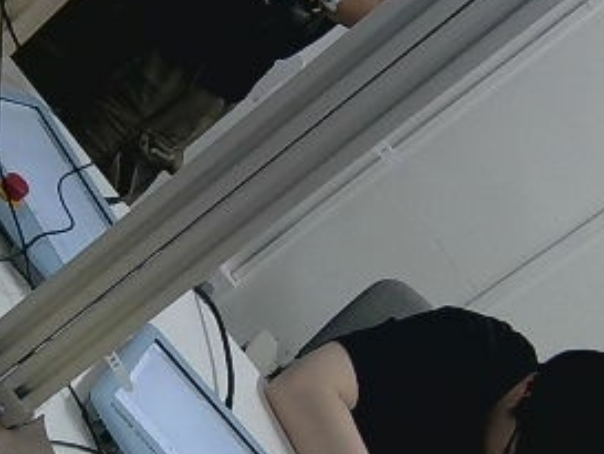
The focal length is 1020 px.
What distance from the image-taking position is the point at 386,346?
143.0 cm

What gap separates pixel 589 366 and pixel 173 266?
814 millimetres

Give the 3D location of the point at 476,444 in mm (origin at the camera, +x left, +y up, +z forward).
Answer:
(-240, -299, 1412)

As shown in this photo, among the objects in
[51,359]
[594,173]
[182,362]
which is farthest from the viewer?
[594,173]

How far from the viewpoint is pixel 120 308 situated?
2.102 ft

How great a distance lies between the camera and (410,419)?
4.589 ft

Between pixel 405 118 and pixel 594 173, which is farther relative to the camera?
pixel 594 173

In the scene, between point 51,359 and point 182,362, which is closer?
point 51,359

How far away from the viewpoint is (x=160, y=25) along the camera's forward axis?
1.59 m

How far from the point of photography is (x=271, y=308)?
105.59 inches

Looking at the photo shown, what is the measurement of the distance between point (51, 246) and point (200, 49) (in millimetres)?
642

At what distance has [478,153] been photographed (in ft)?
8.24

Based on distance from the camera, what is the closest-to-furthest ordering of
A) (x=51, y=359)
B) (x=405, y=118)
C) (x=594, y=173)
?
(x=405, y=118) < (x=51, y=359) < (x=594, y=173)

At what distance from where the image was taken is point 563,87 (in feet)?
8.03

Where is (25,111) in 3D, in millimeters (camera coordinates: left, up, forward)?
(333, 139, 1223)

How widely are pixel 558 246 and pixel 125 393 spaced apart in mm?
1712

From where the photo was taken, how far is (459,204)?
2.54 meters

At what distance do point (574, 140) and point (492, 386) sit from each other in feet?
3.87

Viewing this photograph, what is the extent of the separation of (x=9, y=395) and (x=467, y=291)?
6.611ft

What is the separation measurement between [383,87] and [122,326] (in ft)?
0.72

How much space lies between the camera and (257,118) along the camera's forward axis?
0.61 metres

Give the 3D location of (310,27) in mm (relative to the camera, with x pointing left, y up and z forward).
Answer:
(-13, 321, 1680)
